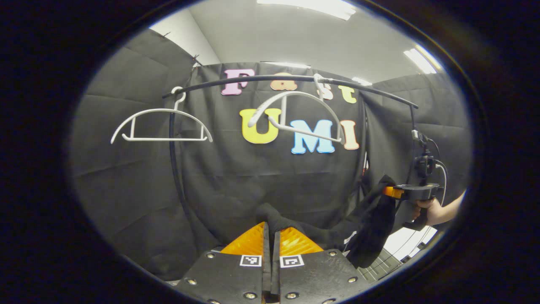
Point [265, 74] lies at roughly 105.4 centimeters from the camera.
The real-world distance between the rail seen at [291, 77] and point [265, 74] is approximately 97.7 centimeters.
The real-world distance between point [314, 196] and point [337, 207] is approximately 34.5 centimeters.
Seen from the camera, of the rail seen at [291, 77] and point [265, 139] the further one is point [265, 139].
